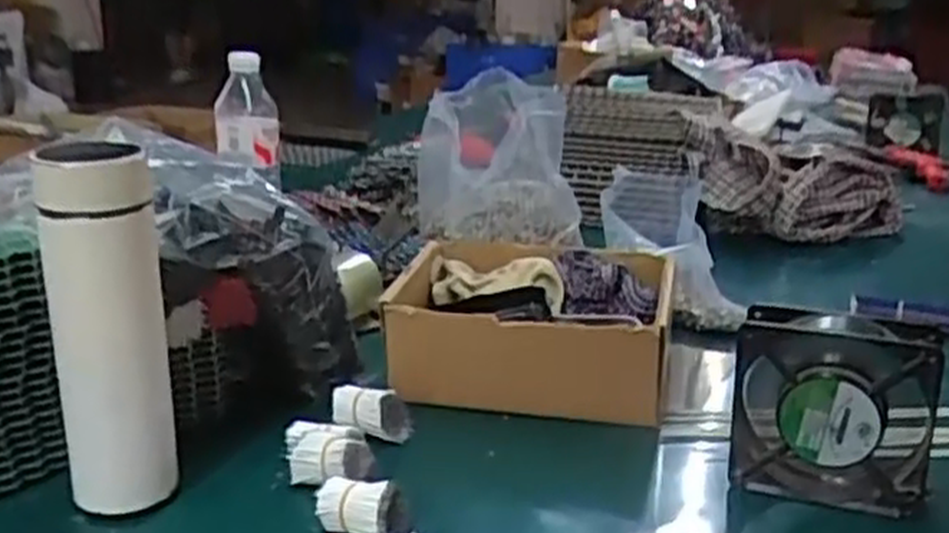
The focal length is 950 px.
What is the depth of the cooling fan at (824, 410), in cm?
60.3
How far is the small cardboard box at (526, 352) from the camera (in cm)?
77.5
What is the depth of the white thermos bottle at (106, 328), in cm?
56.3
